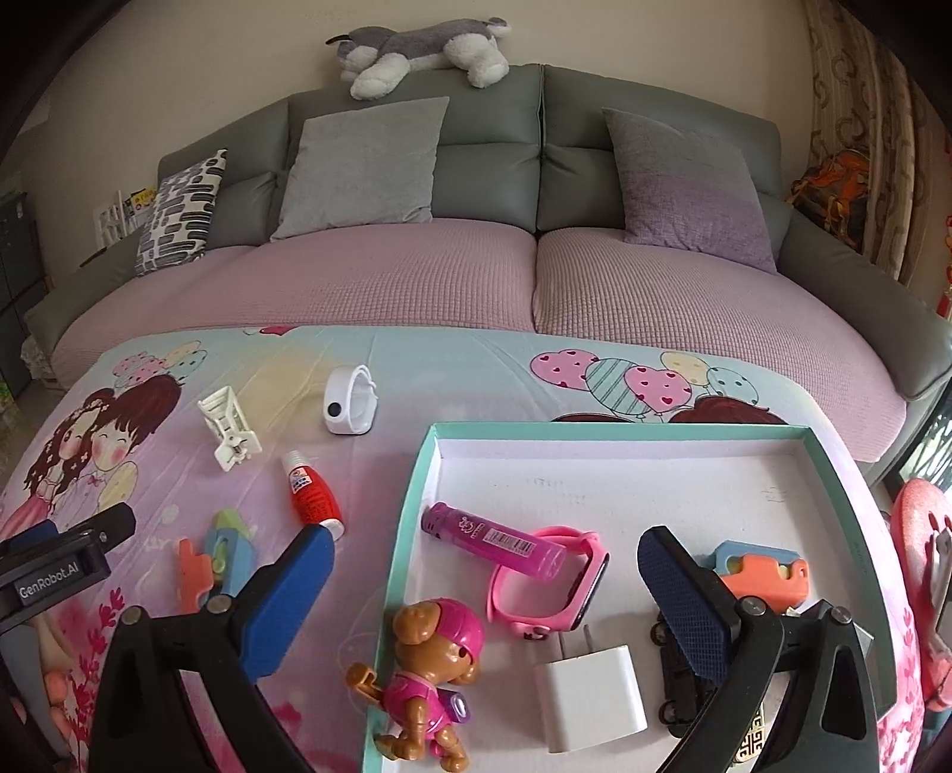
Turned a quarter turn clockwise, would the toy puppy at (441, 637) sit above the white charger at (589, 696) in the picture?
yes
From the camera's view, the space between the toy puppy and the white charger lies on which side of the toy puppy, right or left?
right
